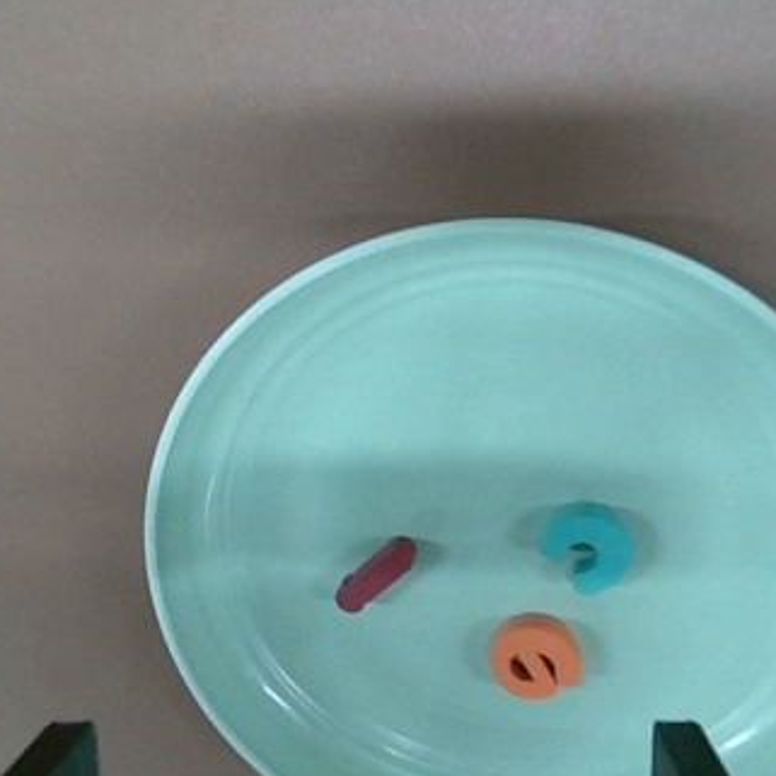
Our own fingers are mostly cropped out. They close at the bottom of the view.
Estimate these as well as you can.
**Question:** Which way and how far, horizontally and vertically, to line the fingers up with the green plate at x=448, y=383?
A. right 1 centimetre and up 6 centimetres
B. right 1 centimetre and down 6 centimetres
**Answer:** A. right 1 centimetre and up 6 centimetres

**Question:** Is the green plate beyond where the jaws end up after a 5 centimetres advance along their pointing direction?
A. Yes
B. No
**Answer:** A. Yes

